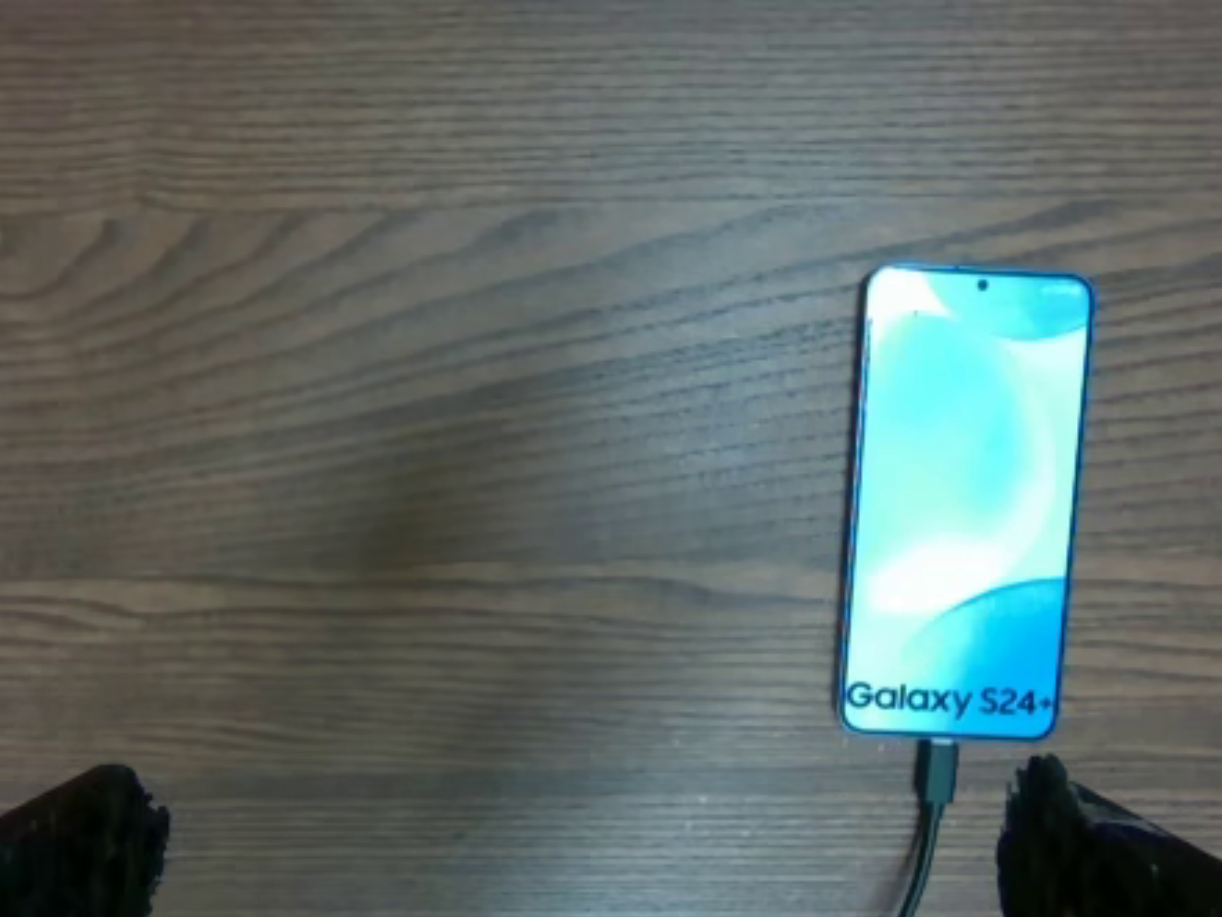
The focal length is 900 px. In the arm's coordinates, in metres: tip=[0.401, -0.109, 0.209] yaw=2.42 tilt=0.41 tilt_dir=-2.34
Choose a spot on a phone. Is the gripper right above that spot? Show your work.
Phone: pixel (973, 333)
Spot straight below the gripper: (577, 567)
Offset right in the image ≈ 0.130 m
Offset up in the image ≈ 0.080 m
Image right, in the arm's axes = (cos(yaw), sin(yaw)) = (cos(2.42), sin(2.42)) = (-0.751, 0.661)
Image up, in the arm's axes = (-sin(yaw), cos(yaw)) = (-0.661, -0.751)
Move = offset right · image right + offset up · image up = 0.130 · (-0.751, 0.661) + 0.080 · (-0.661, -0.751) = (-0.151, 0.026) m
Goal = tip + move = (0.401, -0.109) + (-0.151, 0.026) = (0.250, -0.083) m
Length of the move = √((-0.151)² + 0.026²) = 0.153 m
Lined up (within 0.02 m)? 0.153 ≥ 0.02, so no
